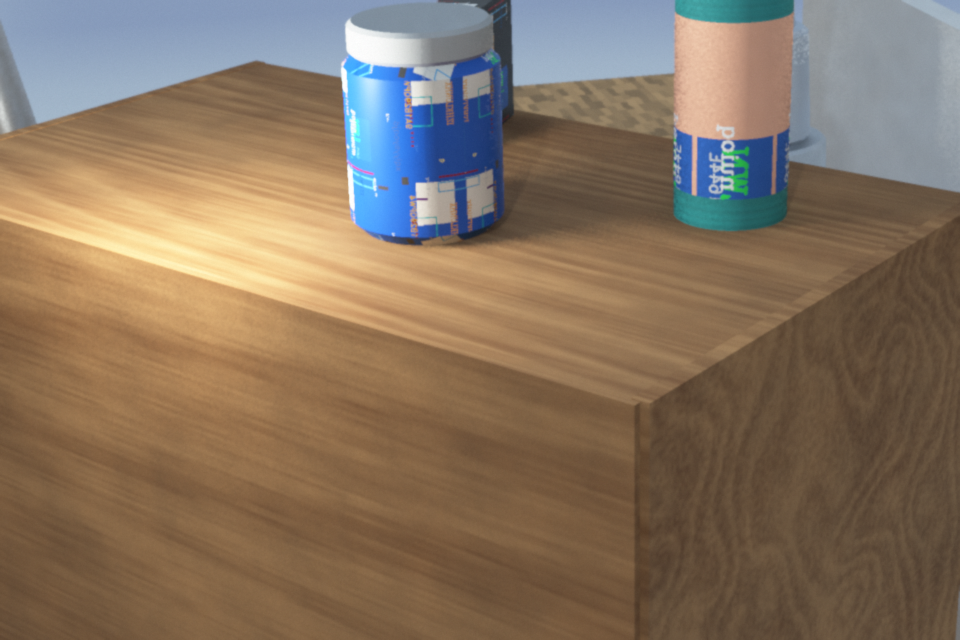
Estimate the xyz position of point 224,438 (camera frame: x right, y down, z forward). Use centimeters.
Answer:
(-11.5, 5.3, 81.5)

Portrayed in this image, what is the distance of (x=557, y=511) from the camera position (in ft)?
2.279

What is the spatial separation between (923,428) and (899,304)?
0.265 ft

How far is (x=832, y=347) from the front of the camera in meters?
0.759

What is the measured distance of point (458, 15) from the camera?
0.810 m

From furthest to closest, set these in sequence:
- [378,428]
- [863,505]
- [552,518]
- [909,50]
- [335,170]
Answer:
[909,50], [335,170], [863,505], [378,428], [552,518]

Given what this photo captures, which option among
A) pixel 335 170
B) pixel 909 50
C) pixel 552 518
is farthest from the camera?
pixel 909 50

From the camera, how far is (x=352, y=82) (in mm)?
800

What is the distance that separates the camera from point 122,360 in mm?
846

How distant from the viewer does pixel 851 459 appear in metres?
0.798

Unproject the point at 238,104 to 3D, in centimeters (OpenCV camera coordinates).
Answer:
(-14.1, -12.5, 105.3)

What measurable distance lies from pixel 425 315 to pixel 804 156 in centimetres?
46.0

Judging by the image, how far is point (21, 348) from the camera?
89.7 centimetres

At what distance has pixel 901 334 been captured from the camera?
31.90 inches

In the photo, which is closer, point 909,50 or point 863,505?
point 863,505

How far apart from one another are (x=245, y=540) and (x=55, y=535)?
0.499 ft

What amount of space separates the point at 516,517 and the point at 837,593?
0.188m

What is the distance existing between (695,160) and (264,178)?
0.230 m

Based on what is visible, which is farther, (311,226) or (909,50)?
(909,50)

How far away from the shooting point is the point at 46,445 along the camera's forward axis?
911 millimetres

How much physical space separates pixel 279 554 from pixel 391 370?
13.3 cm

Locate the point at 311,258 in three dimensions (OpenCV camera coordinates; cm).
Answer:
(-7.5, -2.7, 80.7)
